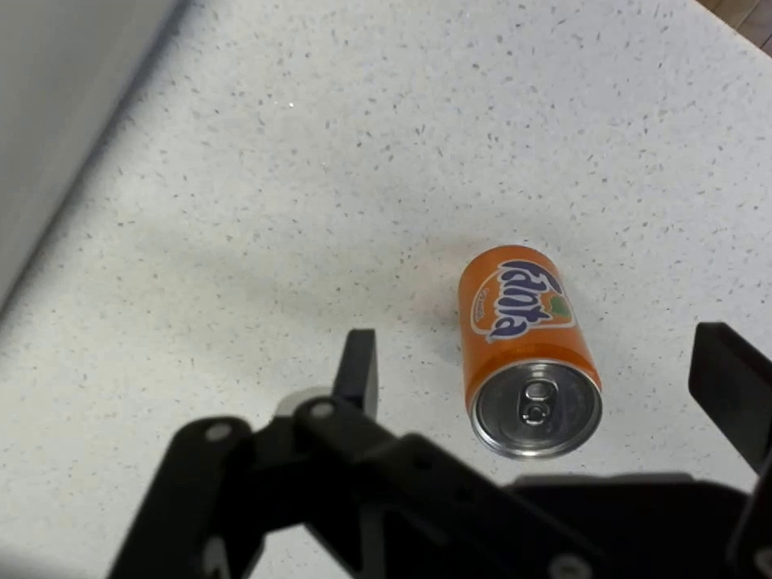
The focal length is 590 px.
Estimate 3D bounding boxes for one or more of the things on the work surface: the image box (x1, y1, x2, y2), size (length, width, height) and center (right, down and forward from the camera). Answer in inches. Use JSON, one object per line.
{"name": "orange Fanta can", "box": [458, 245, 602, 458], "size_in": [2.1, 2.0, 4.1], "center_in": [2.5, 0.8, 10.9]}

